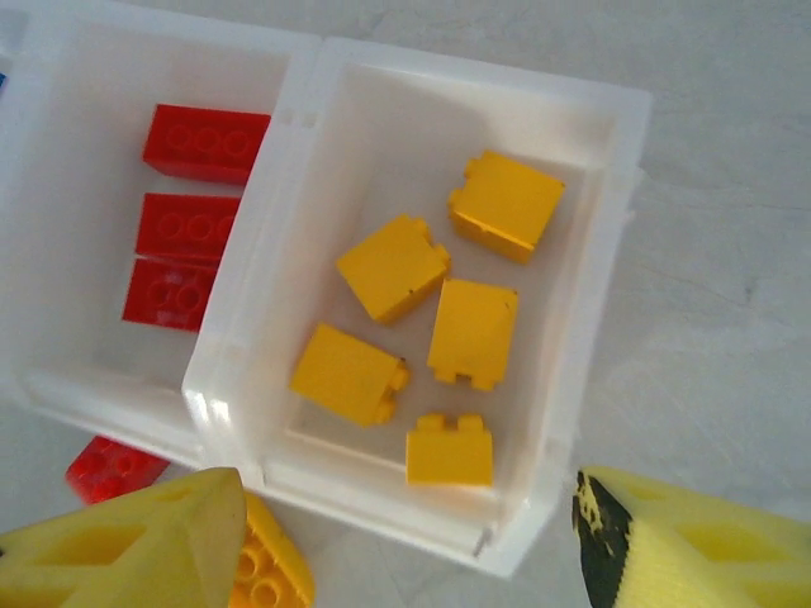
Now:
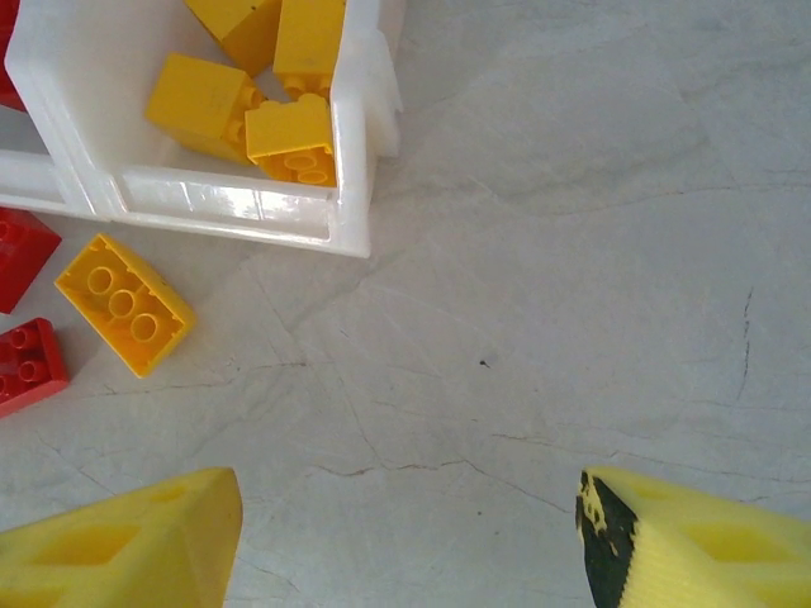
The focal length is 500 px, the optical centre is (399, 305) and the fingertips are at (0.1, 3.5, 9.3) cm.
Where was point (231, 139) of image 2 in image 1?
[377, 422]
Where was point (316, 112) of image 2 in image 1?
[479, 449]
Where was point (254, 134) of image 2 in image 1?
[413, 460]
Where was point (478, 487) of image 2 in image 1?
out of view
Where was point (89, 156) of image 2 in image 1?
[241, 447]
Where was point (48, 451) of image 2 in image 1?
out of view
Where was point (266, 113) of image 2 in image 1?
[426, 439]
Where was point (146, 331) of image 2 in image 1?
[267, 600]
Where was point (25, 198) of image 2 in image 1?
[159, 447]
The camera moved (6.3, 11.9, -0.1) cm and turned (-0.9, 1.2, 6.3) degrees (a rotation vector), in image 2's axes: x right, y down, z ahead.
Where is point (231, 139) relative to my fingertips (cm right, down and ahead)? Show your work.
Match in image 1: (377, 422)
Lens distortion: small
Without the rotation = (377, 422) rotated by (0.9, -1.2, -6.3) degrees = (379, 416)
Parallax in y = 416 − 139 = 277 px
Pixels from centre = 416 − 305 = 111 px
Depth = (focal length × move down − pixels from centre × move ahead) / parallax = (500 × 11.9 − 111 × (-0.1)) / 277 = (5950 − (-11.1)) / 277 = 5961.1 / 277 = 21.5 cm
Right of the camera = (x − centre x) × depth / focal length = (231 − 399) × 21.5 / 500 = -7.2 cm
Down from the camera = (y − centre y) × depth / focal length = (139 − 305) × 21.5 / 500 = -7.1 cm
From the fingertips = (right, down, depth) − fingertips = (-7.2, -7.1, 21.5) − (0.1, 3.5, 9.3) = (-7.3, -10.6, 12.2) cm
Between the fingers? no
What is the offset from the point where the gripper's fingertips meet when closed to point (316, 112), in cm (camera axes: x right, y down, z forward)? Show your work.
Match in image 1: (479, 449)
Lens distortion: small
Without the rotation = (479, 449) rotated by (0.9, -1.2, -6.3) degrees = (483, 431)
Parallax in y = 431 − 112 = 319 px
Pixels from centre = 431 − 305 = 126 px
Depth = (focal length × move down − pixels from centre × move ahead) / parallax = (500 × 11.9 − 126 × (-0.1)) / 319 = (5950 − (-12.6)) / 319 = 5962.6 / 319 = 18.7 cm
Right of the camera = (x − centre x) × depth / focal length = (316 − 399) × 18.7 / 500 = -3.1 cm
Down from the camera = (y − centre y) × depth / focal length = (112 − 305) × 18.7 / 500 = -7.2 cm
From the fingertips = (right, down, depth) − fingertips = (-3.1, -7.2, 18.7) − (0.1, 3.5, 9.3) = (-3.2, -10.7, 9.4) cm
Between the fingers? no
